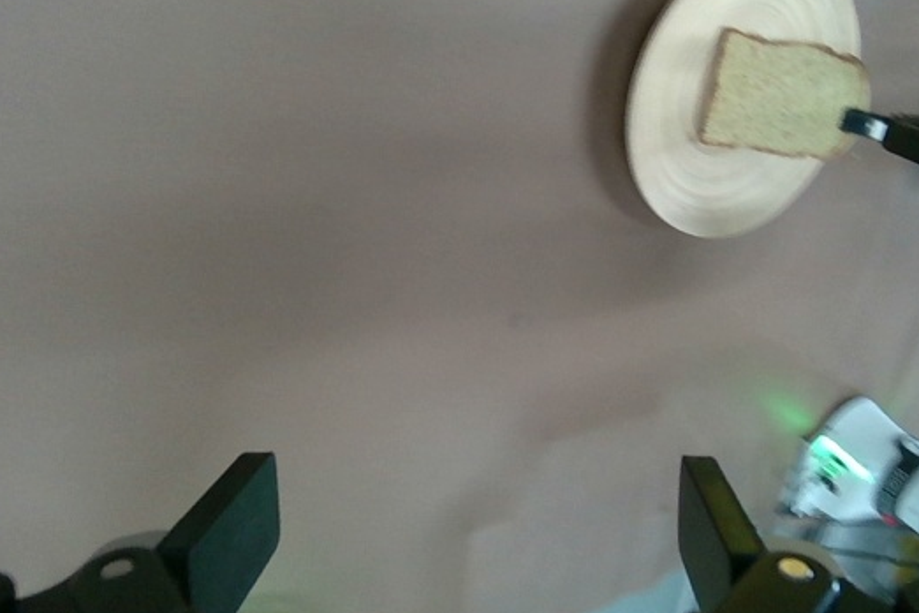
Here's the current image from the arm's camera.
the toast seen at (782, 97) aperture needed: 11.8 cm
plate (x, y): (699, 168)
